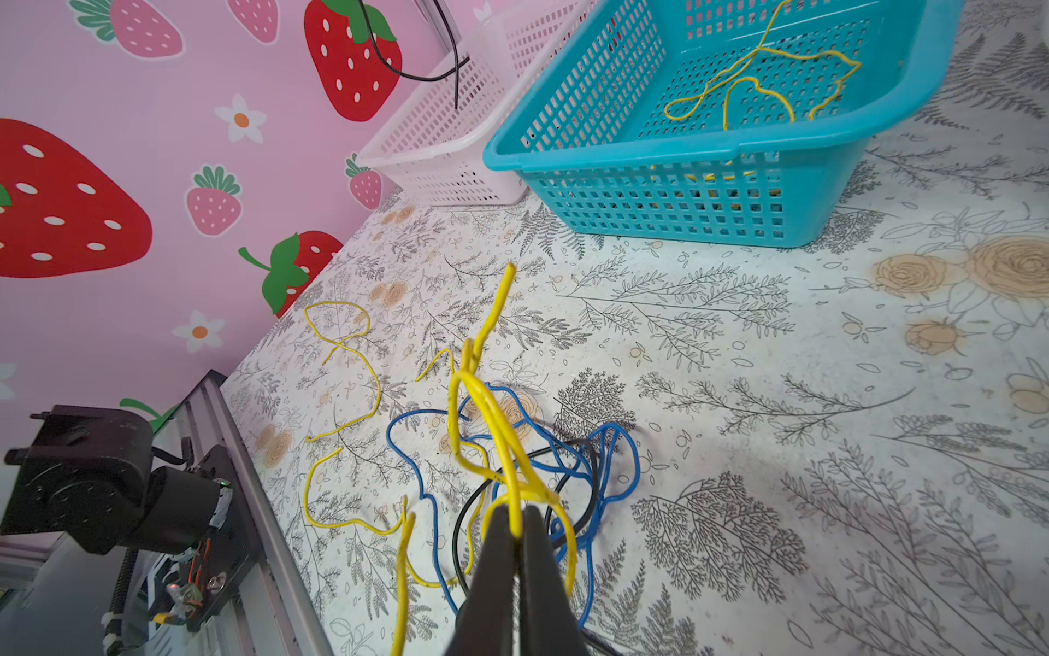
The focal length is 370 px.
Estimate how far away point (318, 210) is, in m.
0.662
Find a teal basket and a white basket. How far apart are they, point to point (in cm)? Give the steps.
Teal basket: at (624, 71), depth ≈ 39.8 cm
White basket: at (438, 174), depth ≈ 43.0 cm
Offset across the image ≈ 22.7 cm
Depth offset = 43.0 - 39.8 = 3.2 cm
Straight-line distance = √(offset across the image² + depth offset²) = √(22.7² + 3.2²) = 22.9 cm
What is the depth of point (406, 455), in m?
0.305
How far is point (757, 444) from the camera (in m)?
0.193
